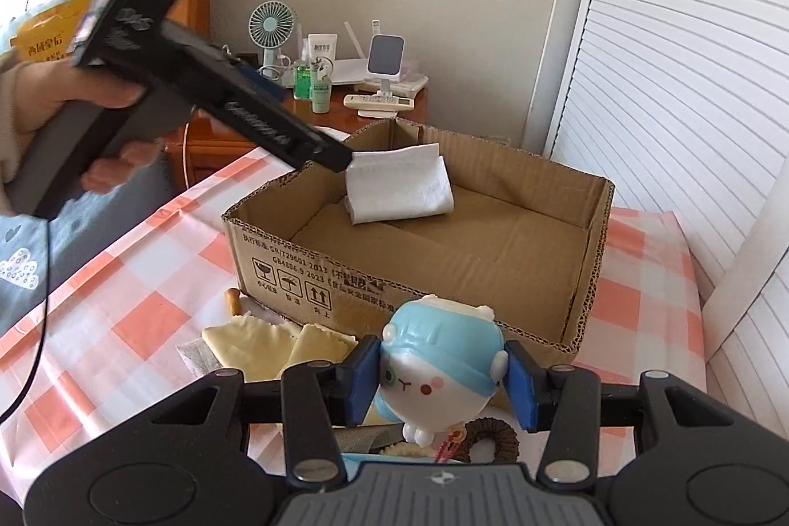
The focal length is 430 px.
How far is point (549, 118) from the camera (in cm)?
106.0
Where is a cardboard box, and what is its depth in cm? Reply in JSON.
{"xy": [519, 247], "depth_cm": 40.2}
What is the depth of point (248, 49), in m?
0.920
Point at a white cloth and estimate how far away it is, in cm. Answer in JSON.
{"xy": [404, 183], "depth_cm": 40.4}
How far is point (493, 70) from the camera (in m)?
1.006
